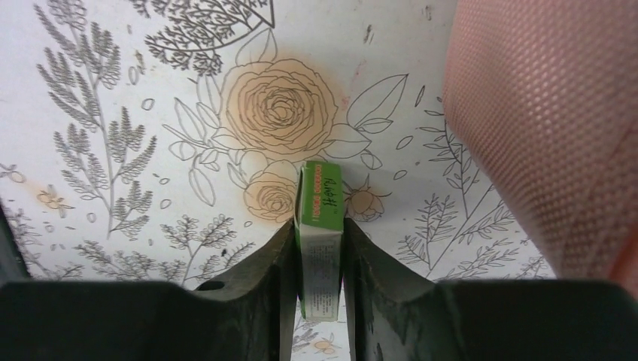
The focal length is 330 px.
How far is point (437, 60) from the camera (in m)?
0.105
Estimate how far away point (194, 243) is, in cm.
15.9
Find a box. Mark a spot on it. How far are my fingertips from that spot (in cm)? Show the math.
Where the fingertips would meet: at (320, 224), depth ~ 14.9 cm
Box: at (320, 193), depth ~ 11.9 cm
Forward = object depth - fingertip depth = 11.9 - 14.9 = -3.0 cm
Right of the fingertips ~ 0.0 cm
Down from the fingertips ~ -1.5 cm
Distance = sqrt(forward**2 + right**2 + down**2) = sqrt((-3.0)**2 + 0.0**2 + (-1.5)**2) = 3.4 cm
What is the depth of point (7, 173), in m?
0.130
